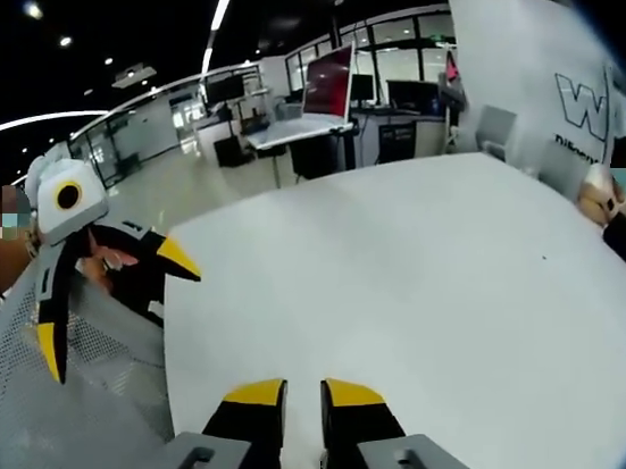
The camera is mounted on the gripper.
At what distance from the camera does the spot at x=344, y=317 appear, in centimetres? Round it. About 25 centimetres.
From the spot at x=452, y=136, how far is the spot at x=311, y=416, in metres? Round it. About 2.37 metres.
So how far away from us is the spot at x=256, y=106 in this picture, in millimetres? About 3791 millimetres.
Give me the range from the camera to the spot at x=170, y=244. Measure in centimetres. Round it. About 19 centimetres.
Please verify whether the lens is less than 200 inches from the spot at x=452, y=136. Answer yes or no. Yes.
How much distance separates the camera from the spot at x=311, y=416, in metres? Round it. About 0.16 metres.
